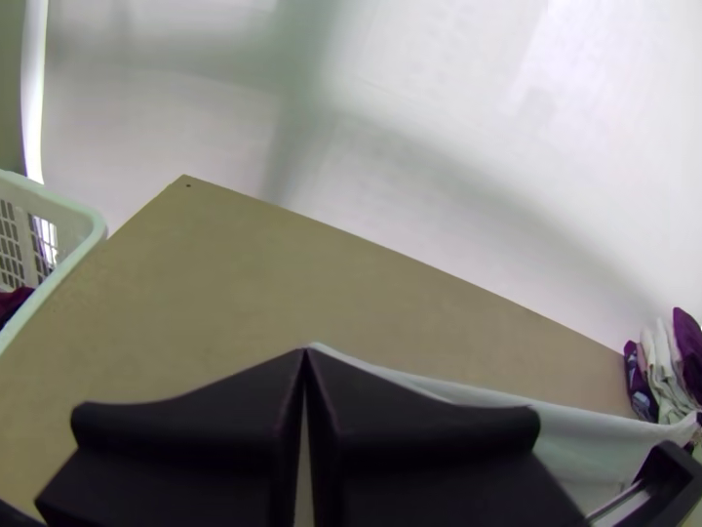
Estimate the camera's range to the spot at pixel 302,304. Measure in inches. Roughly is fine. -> 13 inches, roughly.
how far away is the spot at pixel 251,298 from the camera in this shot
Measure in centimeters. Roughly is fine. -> It's 31 centimeters away.
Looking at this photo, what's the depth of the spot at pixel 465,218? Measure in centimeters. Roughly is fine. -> 52 centimeters.
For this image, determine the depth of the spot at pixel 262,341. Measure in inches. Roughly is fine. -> Estimated at 11 inches.
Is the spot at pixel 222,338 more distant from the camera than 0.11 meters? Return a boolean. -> true
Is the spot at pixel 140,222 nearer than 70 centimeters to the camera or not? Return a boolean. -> true
